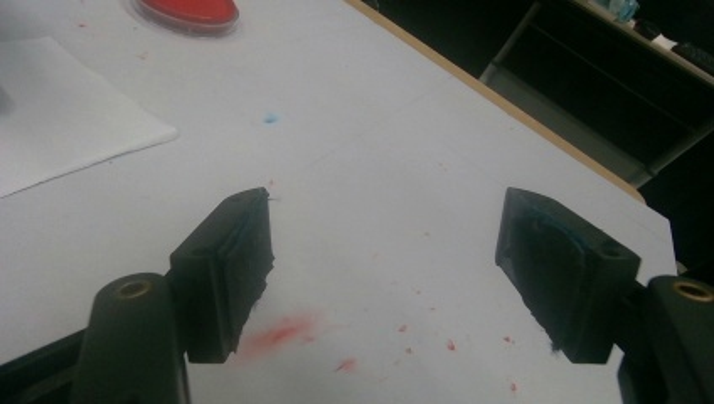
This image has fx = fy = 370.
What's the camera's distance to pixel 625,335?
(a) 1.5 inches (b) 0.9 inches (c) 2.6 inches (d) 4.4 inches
(c)
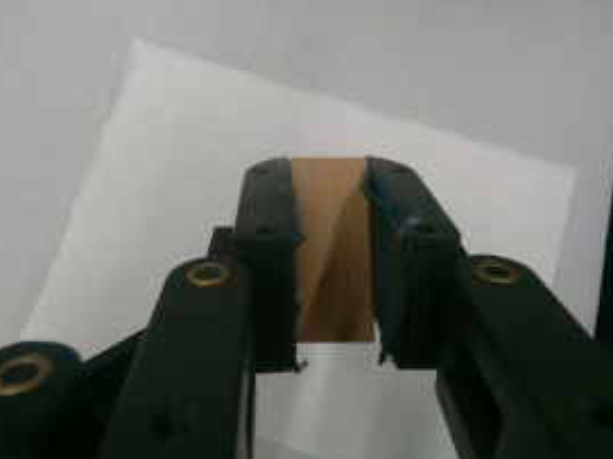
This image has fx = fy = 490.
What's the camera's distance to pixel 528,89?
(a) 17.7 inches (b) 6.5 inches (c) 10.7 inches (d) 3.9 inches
(b)
